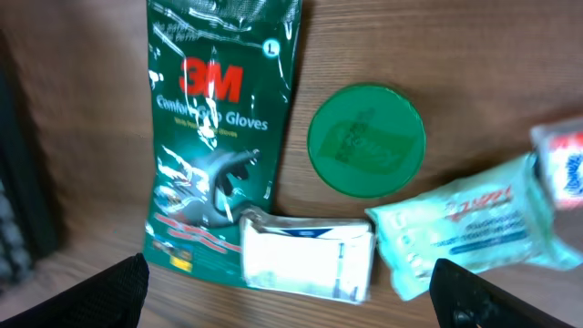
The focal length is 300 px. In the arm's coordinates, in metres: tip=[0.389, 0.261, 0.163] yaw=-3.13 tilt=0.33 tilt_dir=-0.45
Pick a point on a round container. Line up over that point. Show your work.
Round container: pixel (367, 132)
Spot straight below the gripper: (332, 180)
Gap right in the picture ≈ 0.017 m
Gap up in the picture ≈ 0.031 m
Picture right, in the arm's axes = (cos(yaw), sin(yaw)) = (cos(-3.13), sin(-3.13)) = (-1.000, -0.012)
Picture up, in the arm's axes = (-sin(yaw), cos(yaw)) = (0.012, -1.000)
Move = gap right × picture right + gap up × picture up = 0.017 × (-1.000, -0.012) + 0.031 × (0.012, -1.000) = (-0.017, -0.031) m
New position = tip + move = (0.389, 0.261) + (-0.017, -0.031) = (0.372, 0.230) m
Length of the move = √((-0.017)² + (-0.031)²) = 0.035 m
Lined up to begin with (within 0.02 m)? 0.035 ≥ 0.02, so no
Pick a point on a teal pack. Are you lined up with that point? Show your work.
Teal pack: pixel (223, 42)
Spot straight below the gripper: (332, 180)
Gap right in the picture ≈ -0.106 m
Gap up in the picture ≈ 0.087 m
Picture right, in the arm's axes = (cos(yaw), sin(yaw)) = (cos(-3.13), sin(-3.13)) = (-1.000, -0.012)
Picture up, in the arm's axes = (-sin(yaw), cos(yaw)) = (0.012, -1.000)
Move = gap right × picture right + gap up × picture up = -0.106 × (-1.000, -0.012) + 0.087 × (0.012, -1.000) = (0.107, -0.086) m
New position = tip + move = (0.389, 0.261) + (0.107, -0.086) = (0.496, 0.175) m
Length of the move = √(0.107² + (-0.086)²) = 0.137 m
Lined up (within 0.02 m)? 0.137 ≥ 0.02, so no
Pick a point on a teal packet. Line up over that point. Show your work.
Teal packet: pixel (476, 222)
Spot straight below the gripper: (332, 180)
Gap right in the picture ≈ 0.097 m
Gap up in the picture ≈ -0.039 m
Picture right, in the arm's axes = (cos(yaw), sin(yaw)) = (cos(-3.13), sin(-3.13)) = (-1.000, -0.012)
Picture up, in the arm's axes = (-sin(yaw), cos(yaw)) = (0.012, -1.000)
Move = gap right × picture right + gap up × picture up = 0.097 × (-1.000, -0.012) + (-0.039) × (0.012, -1.000) = (-0.097, 0.038) m
New position = tip + move = (0.389, 0.261) + (-0.097, 0.038) = (0.292, 0.299) m
Length of the move = √((-0.097)² + 0.038²) = 0.104 m
Lined up to begin with (within 0.02 m)? 0.104 ≥ 0.02, so no
